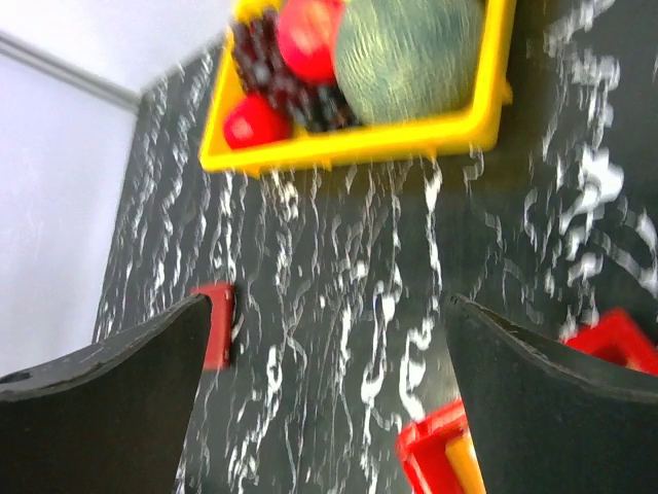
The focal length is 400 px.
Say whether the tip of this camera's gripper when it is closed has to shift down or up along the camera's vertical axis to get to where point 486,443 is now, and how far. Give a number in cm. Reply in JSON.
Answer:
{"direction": "down", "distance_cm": 3.3}

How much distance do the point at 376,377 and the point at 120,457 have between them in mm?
294

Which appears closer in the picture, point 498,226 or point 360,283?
point 498,226

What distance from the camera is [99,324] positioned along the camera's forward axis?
2.553ft

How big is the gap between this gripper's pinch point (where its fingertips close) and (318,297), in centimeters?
27.5

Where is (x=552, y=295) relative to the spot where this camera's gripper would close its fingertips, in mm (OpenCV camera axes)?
(156, 12, 131)

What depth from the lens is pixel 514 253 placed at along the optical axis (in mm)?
303

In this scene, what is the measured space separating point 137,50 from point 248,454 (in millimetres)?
731

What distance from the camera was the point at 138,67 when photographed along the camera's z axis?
80.4 cm

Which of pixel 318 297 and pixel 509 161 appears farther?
pixel 318 297

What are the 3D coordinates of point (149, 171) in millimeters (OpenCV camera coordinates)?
(-352, -153, 768)

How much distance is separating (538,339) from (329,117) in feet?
1.17

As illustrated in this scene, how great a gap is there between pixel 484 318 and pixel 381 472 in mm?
279

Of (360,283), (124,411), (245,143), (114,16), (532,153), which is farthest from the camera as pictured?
(114,16)

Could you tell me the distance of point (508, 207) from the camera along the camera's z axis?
31.2 centimetres

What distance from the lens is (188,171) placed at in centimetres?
66.5

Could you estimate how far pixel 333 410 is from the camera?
0.38m

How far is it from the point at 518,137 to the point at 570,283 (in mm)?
122

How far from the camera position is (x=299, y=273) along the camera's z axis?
1.466 feet

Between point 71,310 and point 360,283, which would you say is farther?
point 71,310

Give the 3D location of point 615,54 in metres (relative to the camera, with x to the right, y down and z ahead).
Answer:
(0.202, -0.141, 0.285)

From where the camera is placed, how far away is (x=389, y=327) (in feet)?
1.18

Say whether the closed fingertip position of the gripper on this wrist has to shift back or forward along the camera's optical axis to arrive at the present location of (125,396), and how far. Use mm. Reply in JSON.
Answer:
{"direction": "back", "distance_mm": 63}

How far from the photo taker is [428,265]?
348 millimetres

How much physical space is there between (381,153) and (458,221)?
103mm

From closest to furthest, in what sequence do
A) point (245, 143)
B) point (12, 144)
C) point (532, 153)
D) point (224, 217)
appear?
point (532, 153) < point (245, 143) < point (224, 217) < point (12, 144)

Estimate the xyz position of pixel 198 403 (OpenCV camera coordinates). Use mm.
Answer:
(-174, 198, 519)
